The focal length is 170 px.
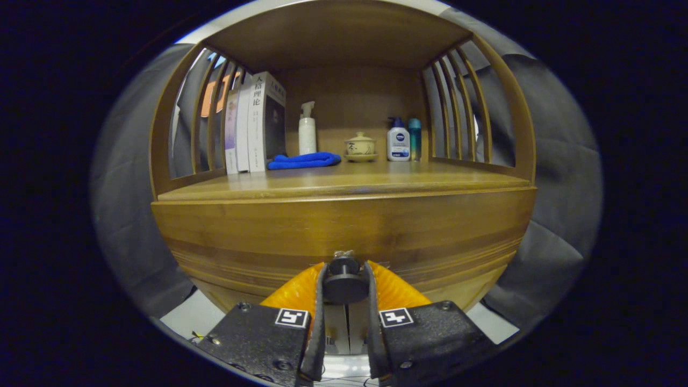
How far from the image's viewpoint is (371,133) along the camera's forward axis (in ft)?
1.465

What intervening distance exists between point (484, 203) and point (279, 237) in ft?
0.663

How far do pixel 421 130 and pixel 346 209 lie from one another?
16.61 inches

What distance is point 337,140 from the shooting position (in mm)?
450

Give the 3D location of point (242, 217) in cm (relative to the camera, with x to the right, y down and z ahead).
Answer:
(-9.5, 2.2, 13.2)

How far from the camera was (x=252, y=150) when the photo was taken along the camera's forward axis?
0.305 meters

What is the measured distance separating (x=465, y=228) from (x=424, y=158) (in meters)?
0.377

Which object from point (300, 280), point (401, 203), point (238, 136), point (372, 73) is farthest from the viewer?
point (372, 73)

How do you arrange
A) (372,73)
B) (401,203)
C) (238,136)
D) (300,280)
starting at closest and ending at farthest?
(300,280) < (401,203) < (238,136) < (372,73)

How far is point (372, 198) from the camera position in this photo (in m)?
0.132

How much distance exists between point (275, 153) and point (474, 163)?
44.1 centimetres

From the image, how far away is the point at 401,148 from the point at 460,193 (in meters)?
0.325

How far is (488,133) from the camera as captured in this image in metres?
0.210

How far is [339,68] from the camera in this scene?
38.3cm

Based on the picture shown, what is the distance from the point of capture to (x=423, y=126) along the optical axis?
0.440 m

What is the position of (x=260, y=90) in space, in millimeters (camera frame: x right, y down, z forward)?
(-186, -257, 261)

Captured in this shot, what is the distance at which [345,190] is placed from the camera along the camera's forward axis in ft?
0.446

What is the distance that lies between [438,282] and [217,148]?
0.474 metres

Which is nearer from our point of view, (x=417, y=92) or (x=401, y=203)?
(x=401, y=203)

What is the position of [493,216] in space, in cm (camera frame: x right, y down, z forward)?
(16.3, 2.6, 14.2)

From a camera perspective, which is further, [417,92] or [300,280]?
[417,92]

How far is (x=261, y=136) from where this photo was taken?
0.298 meters
